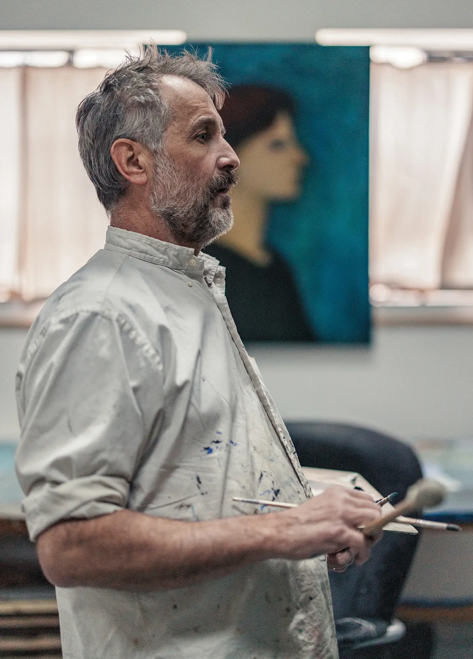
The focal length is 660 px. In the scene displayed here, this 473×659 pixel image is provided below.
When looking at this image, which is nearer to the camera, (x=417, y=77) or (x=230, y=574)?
(x=230, y=574)

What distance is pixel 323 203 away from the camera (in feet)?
8.95

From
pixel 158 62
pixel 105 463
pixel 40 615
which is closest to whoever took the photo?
pixel 105 463

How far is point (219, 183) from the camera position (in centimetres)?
101

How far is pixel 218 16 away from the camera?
8.80 feet

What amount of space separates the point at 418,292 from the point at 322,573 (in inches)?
80.3

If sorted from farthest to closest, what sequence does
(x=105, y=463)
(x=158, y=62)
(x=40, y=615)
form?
1. (x=40, y=615)
2. (x=158, y=62)
3. (x=105, y=463)

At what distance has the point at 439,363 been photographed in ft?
9.18

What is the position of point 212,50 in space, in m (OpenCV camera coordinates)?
(-0.09, -1.11, 2.61)

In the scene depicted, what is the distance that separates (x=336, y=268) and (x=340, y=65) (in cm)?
83

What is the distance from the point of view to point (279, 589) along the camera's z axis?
856 millimetres

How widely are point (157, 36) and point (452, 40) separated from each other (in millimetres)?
1227

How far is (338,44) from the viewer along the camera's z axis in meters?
2.71

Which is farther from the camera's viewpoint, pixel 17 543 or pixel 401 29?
pixel 401 29

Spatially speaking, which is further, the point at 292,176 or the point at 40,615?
the point at 292,176

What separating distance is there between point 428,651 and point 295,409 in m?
1.03

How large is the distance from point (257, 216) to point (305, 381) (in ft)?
2.39

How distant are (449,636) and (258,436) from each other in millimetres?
1982

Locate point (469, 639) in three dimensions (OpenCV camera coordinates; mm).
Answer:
(862, 1148, 2428)

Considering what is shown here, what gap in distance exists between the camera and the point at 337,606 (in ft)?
5.65

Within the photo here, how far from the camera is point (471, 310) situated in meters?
2.77

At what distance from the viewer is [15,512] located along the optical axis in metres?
1.85

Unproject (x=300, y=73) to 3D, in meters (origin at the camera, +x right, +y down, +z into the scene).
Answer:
(0.26, -1.05, 2.70)
